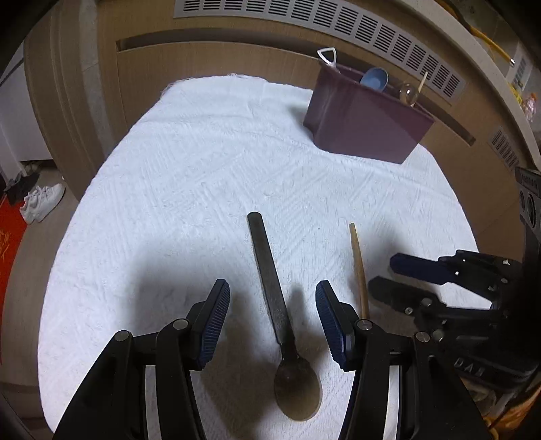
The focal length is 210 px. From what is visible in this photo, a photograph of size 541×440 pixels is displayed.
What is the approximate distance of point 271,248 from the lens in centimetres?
16.4

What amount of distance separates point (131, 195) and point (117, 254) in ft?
0.195

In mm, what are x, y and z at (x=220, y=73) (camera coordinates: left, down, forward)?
(95, -290, 303)

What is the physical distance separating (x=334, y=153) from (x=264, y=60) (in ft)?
0.736

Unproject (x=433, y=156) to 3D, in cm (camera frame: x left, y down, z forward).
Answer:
(-41.6, -18.5, 39.1)

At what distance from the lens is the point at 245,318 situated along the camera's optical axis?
13.1cm

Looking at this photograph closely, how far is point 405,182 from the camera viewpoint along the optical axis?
0.868 ft

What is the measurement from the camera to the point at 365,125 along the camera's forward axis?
217 mm

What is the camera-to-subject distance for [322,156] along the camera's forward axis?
0.798 ft

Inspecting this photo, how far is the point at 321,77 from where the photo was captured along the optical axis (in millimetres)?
207

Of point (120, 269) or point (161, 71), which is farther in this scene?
point (161, 71)

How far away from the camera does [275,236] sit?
0.170 metres

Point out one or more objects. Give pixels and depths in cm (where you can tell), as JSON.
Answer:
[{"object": "dark spoon", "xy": [280, 304], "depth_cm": 13.9}, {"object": "shiny rounded spoon bowl", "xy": [407, 92], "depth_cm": 23.4}, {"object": "white cloth", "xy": [186, 176], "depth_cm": 18.4}, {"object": "maroon utensil holder", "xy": [365, 122], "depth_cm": 21.2}, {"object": "metal loop handle", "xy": [327, 57]}, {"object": "blue spoon", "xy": [374, 78], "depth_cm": 21.3}]

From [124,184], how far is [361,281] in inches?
9.41

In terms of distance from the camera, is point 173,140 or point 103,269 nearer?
point 103,269

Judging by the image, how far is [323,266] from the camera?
0.165 m

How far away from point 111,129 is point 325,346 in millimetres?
625

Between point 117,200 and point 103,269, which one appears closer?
point 103,269
